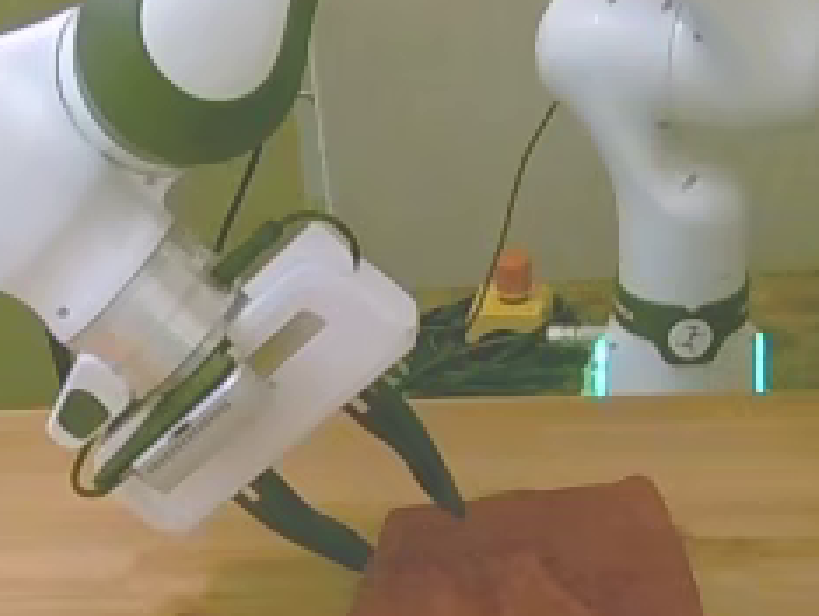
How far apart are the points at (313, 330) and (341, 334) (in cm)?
1.4
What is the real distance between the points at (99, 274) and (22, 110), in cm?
8.3
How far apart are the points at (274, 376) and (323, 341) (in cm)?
3.5
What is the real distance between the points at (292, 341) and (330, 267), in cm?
4.7
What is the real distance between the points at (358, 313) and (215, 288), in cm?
7.3
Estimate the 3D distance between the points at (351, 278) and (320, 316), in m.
0.03
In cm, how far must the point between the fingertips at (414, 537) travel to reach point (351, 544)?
3.9
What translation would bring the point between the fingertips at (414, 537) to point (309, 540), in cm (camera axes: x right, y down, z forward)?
-6.0, 0.2, -0.7
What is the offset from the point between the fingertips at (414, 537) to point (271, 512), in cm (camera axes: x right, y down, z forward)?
-8.0, -1.4, -1.8
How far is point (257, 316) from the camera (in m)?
0.70
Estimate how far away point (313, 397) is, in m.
0.72
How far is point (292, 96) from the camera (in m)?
0.62
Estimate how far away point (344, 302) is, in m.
0.69
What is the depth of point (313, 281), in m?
0.68
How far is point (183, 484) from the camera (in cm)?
76.4
